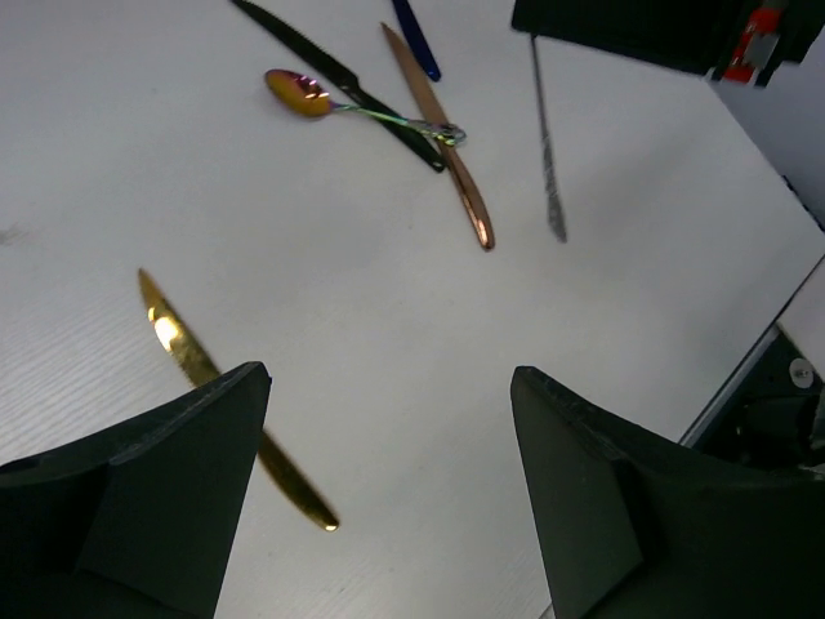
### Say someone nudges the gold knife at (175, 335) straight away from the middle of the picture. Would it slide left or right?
left

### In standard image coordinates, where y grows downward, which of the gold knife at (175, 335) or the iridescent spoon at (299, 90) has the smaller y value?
the iridescent spoon

